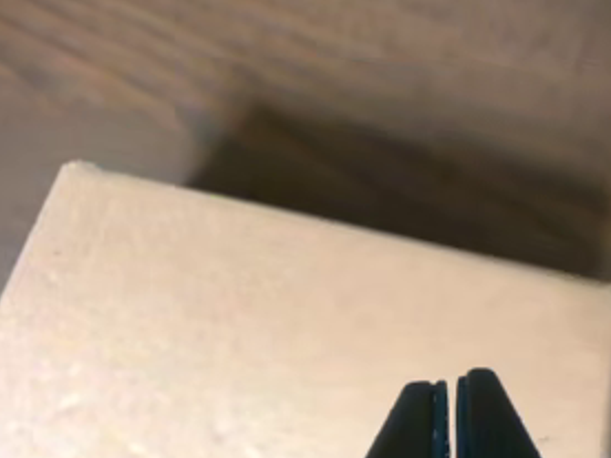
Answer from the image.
depth of the point at <54, 5> (inches): 15.0
depth of the point at <133, 211> (inches): 10.1
depth of the point at <21, 58> (inches): 15.0
depth of the point at <12, 244> (inches): 14.8
depth of the point at <160, 425> (inches): 9.8
depth of the point at <355, 105> (inches): 13.8
the point at <609, 290> z-depth (inches): 8.9
